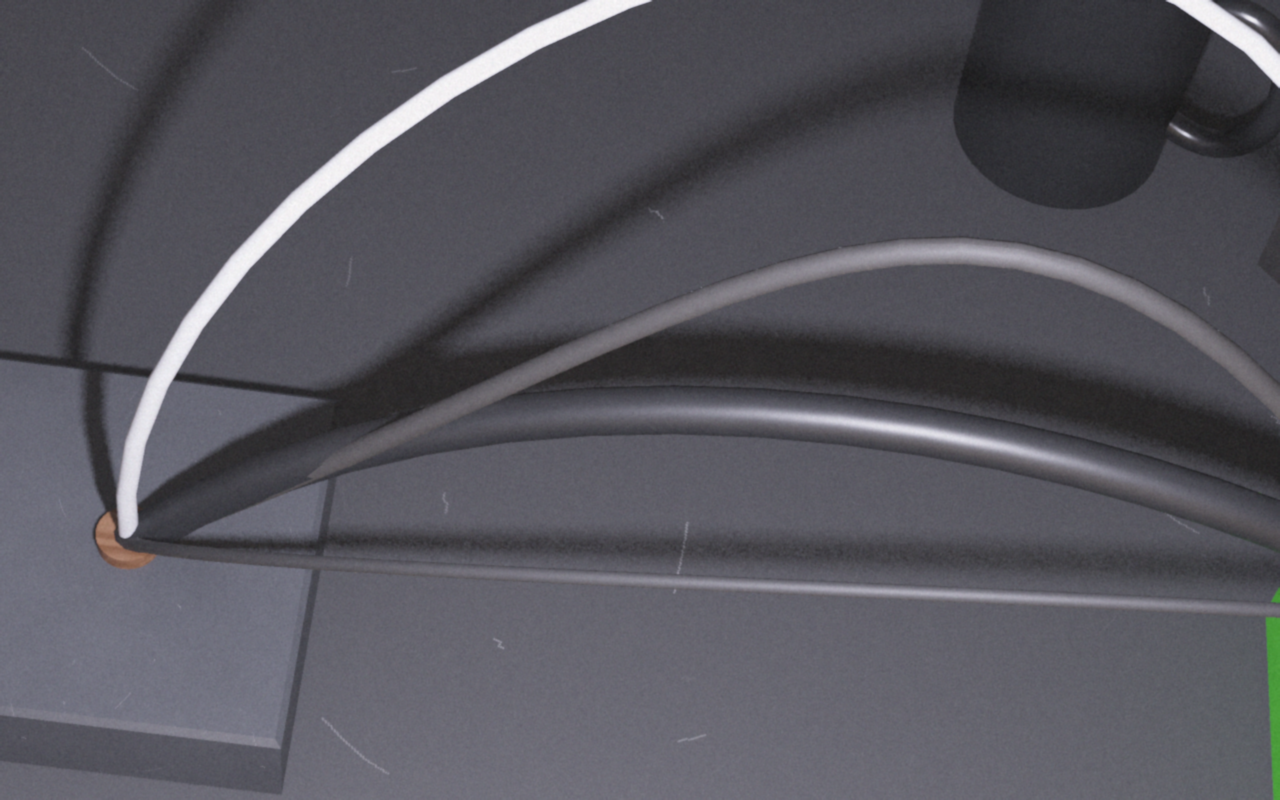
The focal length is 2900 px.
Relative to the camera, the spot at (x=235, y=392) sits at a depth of 90 cm.
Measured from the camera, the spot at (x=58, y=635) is 85 cm away.
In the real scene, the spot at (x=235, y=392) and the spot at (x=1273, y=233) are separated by 36 cm, point to point.
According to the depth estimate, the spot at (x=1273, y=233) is 100 cm from the camera.
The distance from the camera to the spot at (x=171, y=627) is 85 cm.
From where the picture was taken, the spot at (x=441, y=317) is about 97 cm away.
